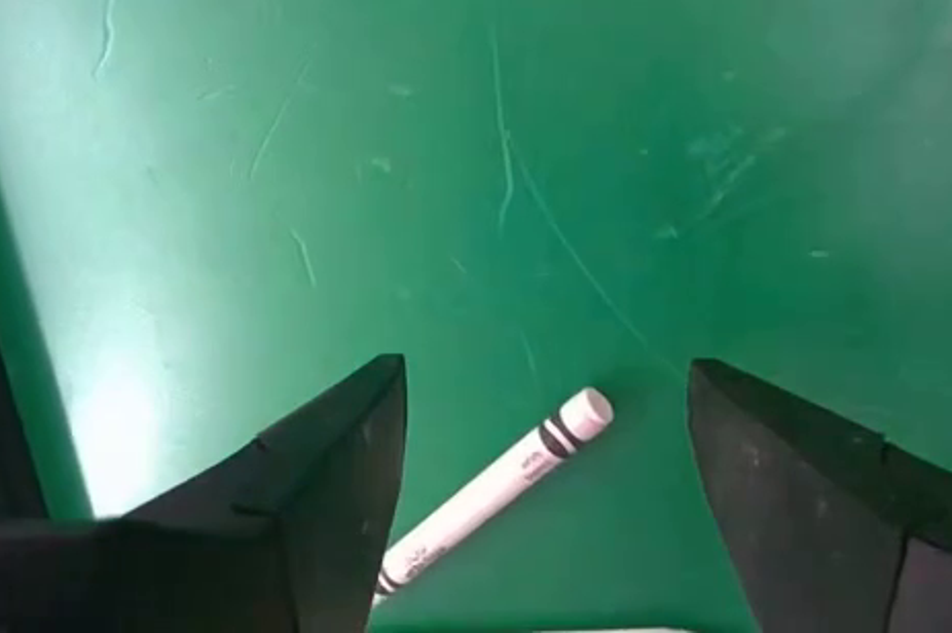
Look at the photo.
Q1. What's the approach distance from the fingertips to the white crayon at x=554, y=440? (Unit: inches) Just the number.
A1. 1

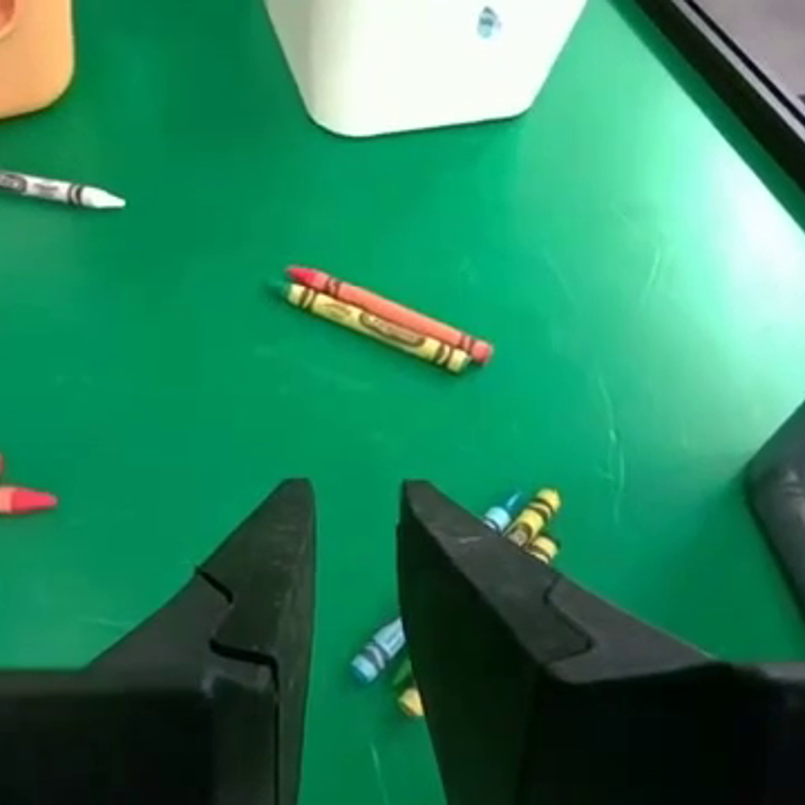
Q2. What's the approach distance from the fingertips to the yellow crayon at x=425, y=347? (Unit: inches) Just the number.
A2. 7

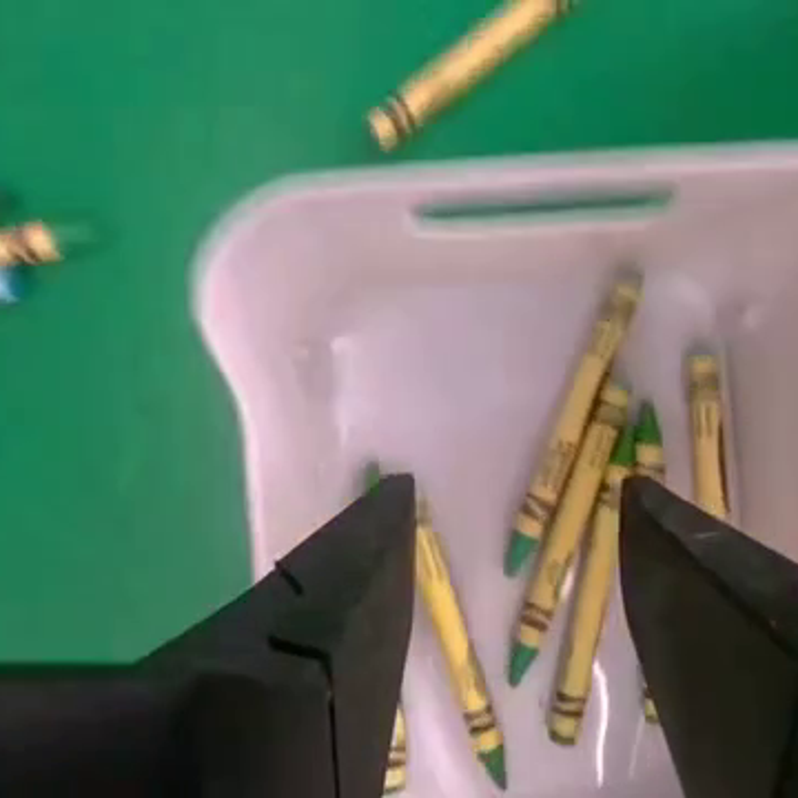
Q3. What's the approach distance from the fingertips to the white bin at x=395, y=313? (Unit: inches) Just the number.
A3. 4

